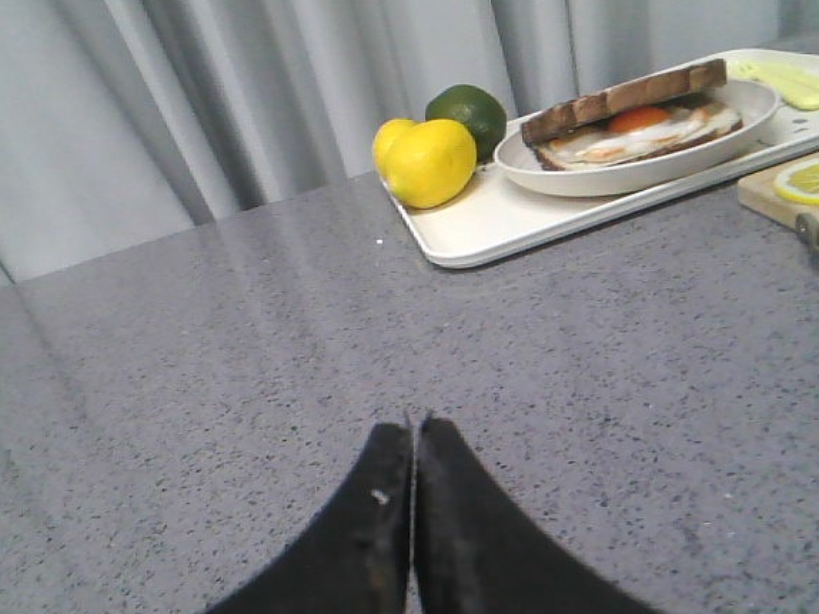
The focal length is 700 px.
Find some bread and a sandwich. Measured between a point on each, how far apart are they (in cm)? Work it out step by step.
Bread: pixel (661, 86), depth ≈ 48.6 cm
Sandwich: pixel (655, 114), depth ≈ 50.0 cm
Gap across the image ≈ 1.6 cm
Depth gap = 50.0 - 48.6 = 1.4 cm
Straight-line distance = sqrt(gap across the image^2 + depth gap^2) = sqrt(1.6^2 + 1.4^2) = 2.1 cm
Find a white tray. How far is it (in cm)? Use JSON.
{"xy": [497, 220], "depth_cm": 50.1}
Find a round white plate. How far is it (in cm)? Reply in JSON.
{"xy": [756, 100], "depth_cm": 50.3}
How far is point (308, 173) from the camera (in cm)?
75.2
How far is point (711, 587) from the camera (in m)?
0.209
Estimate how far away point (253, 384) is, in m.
0.394
